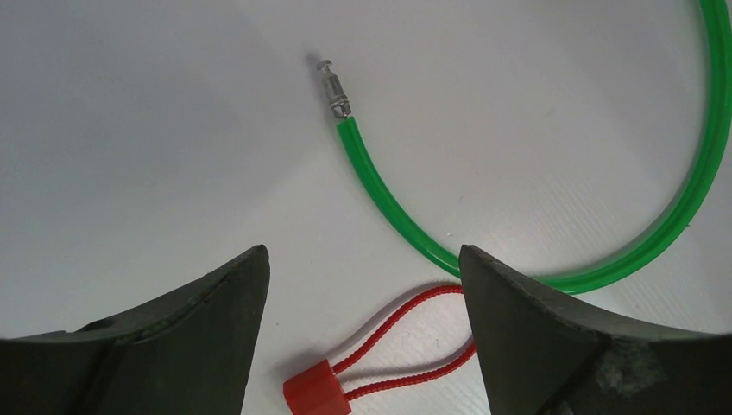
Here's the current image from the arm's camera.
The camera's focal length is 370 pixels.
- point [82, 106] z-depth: 0.187 metres
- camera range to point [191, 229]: 0.205 metres
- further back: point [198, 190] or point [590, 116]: point [590, 116]
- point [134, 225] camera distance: 0.198 metres
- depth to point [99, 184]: 0.193 metres
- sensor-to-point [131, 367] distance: 0.063 metres
